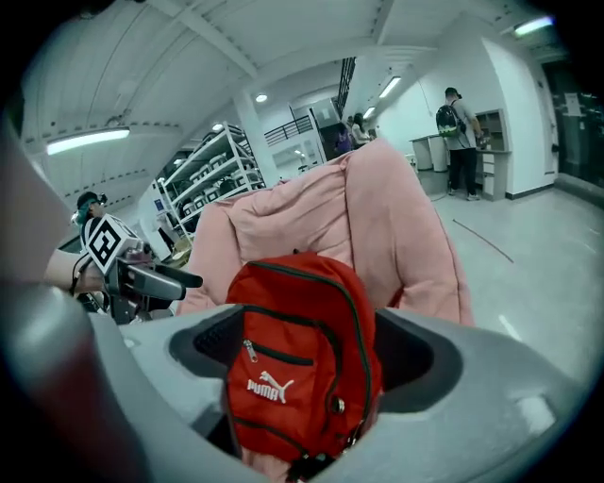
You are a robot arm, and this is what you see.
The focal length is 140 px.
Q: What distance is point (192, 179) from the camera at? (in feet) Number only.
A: 7.3
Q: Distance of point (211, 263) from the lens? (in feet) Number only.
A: 1.3
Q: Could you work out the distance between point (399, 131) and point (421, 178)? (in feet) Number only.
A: 6.8
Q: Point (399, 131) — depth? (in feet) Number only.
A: 10.5
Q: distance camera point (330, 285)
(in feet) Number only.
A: 0.6
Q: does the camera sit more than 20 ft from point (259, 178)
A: no
